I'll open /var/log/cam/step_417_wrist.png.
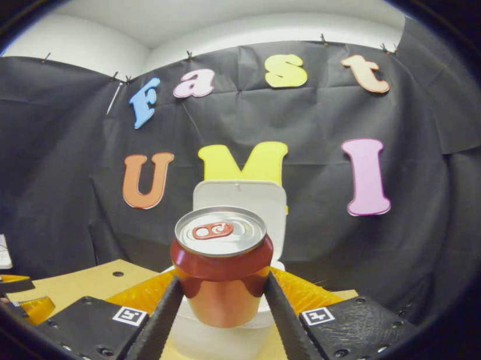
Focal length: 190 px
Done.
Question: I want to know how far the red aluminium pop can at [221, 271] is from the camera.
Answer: Roughly 86 mm from the viewpoint.

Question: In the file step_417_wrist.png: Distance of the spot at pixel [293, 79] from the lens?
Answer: Its depth is about 704 mm.

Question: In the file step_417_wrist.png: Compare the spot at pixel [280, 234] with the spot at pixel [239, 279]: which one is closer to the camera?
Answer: The spot at pixel [239, 279], it seems.

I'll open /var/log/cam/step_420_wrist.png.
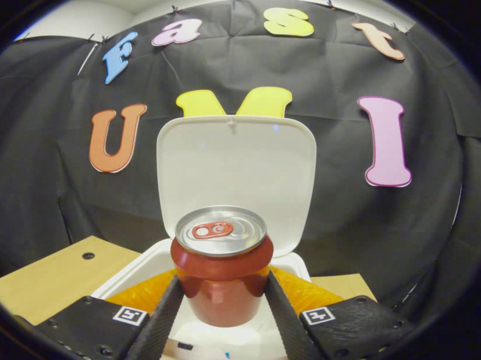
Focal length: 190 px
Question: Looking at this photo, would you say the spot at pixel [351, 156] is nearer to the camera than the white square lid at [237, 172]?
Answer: nope

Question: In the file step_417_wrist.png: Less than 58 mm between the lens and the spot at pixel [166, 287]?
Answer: nope

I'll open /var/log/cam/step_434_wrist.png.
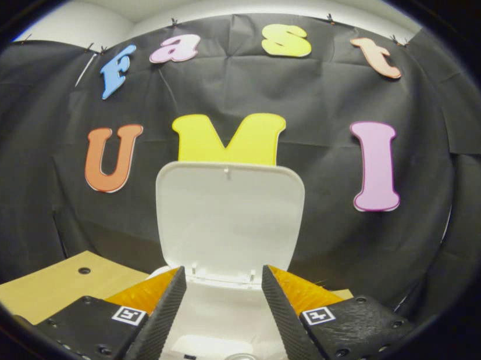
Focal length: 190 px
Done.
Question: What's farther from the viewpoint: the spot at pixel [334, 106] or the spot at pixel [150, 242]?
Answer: The spot at pixel [150, 242] is the farther one.

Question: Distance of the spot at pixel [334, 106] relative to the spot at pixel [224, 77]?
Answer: Best guess: 388 mm.

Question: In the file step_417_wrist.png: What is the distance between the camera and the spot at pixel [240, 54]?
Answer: 815 mm from the camera.

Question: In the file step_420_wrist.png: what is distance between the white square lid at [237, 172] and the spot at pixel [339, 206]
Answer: Close to 393 mm.

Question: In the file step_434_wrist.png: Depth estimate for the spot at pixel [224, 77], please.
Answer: Around 563 mm.

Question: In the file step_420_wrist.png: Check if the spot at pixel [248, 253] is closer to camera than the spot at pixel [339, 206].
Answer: yep

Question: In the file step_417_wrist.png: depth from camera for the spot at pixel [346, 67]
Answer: The spot at pixel [346, 67] sits about 601 mm away.

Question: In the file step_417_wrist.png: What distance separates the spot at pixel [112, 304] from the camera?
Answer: Approximately 56 mm.

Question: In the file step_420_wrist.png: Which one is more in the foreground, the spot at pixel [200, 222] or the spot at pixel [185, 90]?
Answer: the spot at pixel [200, 222]

